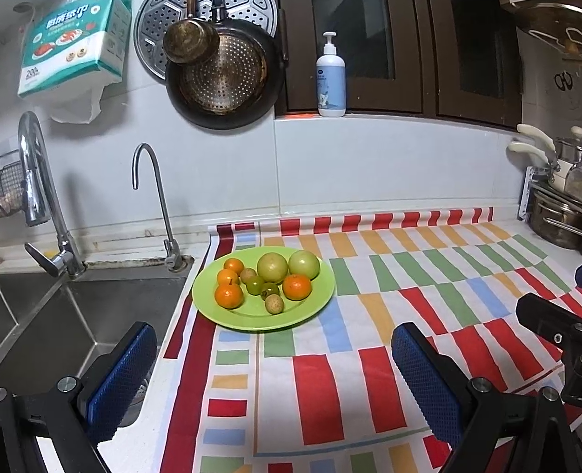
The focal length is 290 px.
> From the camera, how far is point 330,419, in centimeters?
About 23.9 cm.
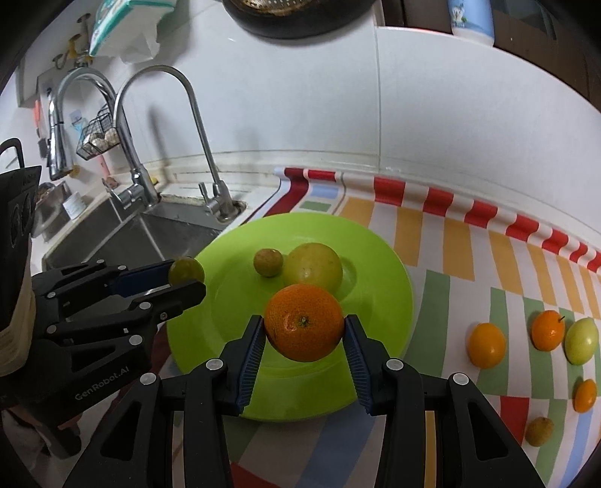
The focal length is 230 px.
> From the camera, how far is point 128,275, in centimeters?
About 12.8 cm.
